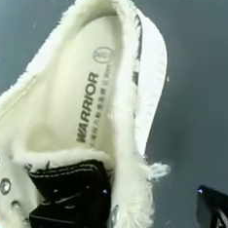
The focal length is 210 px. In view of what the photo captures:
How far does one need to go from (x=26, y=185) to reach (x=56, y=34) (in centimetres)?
9.4

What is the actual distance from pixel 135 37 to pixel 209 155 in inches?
3.70

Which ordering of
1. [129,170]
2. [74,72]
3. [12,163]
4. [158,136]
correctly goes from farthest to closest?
1. [158,136]
2. [74,72]
3. [12,163]
4. [129,170]

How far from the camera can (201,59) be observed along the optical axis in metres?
0.136

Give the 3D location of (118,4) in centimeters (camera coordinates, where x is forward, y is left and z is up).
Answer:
(11.2, 0.0, 6.6)

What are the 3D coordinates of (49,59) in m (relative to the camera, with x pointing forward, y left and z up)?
(0.123, 0.042, 0.034)

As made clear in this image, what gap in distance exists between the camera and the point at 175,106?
14.3 centimetres

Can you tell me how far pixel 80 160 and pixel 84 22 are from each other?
9.1 cm

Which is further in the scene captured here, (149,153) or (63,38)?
(149,153)

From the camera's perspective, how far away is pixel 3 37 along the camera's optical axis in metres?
0.231

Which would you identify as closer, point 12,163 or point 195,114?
point 12,163

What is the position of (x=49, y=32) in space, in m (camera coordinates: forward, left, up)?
(0.195, 0.070, 0.083)

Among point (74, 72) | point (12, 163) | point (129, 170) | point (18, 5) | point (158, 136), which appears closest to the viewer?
point (129, 170)

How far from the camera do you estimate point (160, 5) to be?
0.149 m

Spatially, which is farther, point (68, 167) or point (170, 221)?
point (170, 221)

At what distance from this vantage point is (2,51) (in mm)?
229

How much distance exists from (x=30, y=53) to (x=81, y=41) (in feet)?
0.341

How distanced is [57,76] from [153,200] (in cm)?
11.3

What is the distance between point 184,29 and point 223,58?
0.037 meters

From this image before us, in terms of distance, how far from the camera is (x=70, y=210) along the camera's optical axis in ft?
0.271

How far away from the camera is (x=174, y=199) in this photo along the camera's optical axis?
0.141 meters

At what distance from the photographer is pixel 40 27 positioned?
0.201m

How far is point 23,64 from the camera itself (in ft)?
0.680
